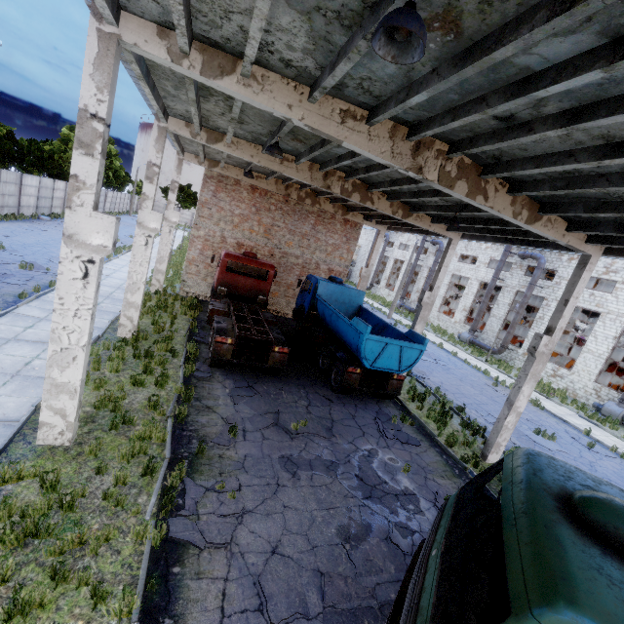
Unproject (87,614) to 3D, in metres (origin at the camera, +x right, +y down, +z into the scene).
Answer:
(-2.99, 4.03, 4.15)

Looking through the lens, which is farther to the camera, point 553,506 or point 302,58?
point 302,58

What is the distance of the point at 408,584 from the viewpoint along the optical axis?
447 cm

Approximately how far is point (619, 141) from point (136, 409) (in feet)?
37.5

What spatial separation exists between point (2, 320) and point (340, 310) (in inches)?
536

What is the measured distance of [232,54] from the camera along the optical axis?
5.44m

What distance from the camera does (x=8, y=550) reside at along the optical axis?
4551 millimetres

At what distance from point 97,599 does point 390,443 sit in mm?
8290

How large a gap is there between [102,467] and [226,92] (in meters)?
7.55

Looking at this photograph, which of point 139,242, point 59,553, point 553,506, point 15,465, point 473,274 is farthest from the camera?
point 473,274

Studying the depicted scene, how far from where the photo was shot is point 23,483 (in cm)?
555

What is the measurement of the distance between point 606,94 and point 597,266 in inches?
1105

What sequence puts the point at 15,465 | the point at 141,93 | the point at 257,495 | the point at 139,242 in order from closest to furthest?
the point at 15,465, the point at 257,495, the point at 141,93, the point at 139,242

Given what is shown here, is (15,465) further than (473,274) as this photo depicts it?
No

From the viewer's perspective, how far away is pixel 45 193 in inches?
1214

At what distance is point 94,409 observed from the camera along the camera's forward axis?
780 cm

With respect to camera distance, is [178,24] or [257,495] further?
[257,495]

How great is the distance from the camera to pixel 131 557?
4.95 m

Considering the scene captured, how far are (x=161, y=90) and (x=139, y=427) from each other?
8.61 meters

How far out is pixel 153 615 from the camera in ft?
14.3

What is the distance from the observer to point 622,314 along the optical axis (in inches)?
902

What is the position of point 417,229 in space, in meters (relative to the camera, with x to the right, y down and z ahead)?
(6.22, -4.84, 18.34)

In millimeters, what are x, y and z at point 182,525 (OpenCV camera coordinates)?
(-2337, 3854, 5645)
